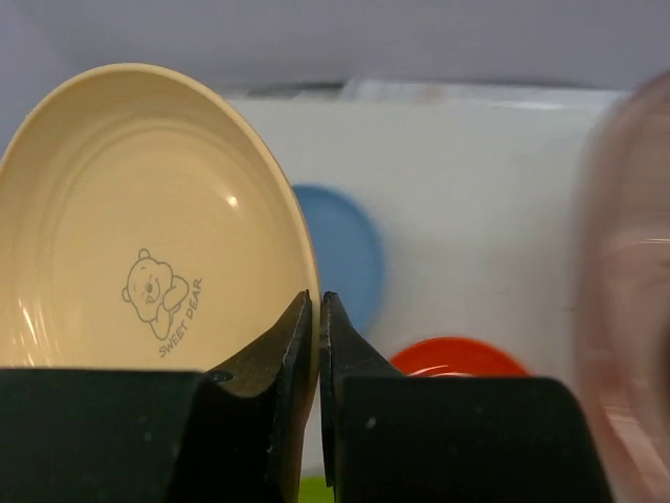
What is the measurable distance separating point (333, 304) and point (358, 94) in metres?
0.452

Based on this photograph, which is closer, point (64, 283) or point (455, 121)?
point (64, 283)

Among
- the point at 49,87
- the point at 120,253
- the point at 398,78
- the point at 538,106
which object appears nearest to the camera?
the point at 120,253

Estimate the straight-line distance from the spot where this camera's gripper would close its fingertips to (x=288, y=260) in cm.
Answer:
2.4

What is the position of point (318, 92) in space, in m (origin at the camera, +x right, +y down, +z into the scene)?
(-0.022, -0.221, 0.548)

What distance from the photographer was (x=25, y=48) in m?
0.598

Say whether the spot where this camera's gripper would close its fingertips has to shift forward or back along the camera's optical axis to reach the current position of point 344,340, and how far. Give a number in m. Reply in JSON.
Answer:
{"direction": "back", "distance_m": 0.051}

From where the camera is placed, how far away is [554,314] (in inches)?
13.49

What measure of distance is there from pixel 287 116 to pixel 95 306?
1.276 feet

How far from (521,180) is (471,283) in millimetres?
120

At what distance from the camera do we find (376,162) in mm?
460

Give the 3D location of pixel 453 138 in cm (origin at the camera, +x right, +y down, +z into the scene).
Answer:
(12.9, -13.0, 44.7)

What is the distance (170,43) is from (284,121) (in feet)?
0.669

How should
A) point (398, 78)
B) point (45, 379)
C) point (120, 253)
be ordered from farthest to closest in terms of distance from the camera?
1. point (398, 78)
2. point (120, 253)
3. point (45, 379)

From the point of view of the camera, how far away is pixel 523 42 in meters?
0.417

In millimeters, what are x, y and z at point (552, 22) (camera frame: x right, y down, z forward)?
(209, -226, 390)

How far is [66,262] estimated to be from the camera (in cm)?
21.0

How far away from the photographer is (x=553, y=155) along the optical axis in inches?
16.02

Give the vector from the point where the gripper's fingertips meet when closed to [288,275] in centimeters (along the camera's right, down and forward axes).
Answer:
(-1.2, -1.0, 1.4)

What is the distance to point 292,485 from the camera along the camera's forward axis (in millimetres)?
80

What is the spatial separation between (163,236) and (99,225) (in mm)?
40

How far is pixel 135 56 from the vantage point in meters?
0.601

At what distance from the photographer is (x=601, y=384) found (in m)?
0.312

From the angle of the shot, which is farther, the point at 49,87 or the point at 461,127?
the point at 49,87

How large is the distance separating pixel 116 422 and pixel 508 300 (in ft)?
1.207

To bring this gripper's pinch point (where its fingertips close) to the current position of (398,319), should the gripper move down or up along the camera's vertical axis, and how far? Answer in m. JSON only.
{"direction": "down", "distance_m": 0.040}
